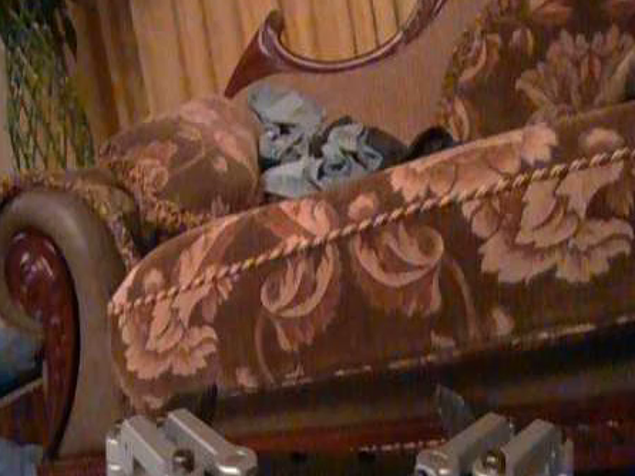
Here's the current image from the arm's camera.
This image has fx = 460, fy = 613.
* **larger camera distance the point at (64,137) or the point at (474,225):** point at (64,137)
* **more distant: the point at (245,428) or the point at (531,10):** point at (531,10)
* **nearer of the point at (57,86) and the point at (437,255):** point at (437,255)
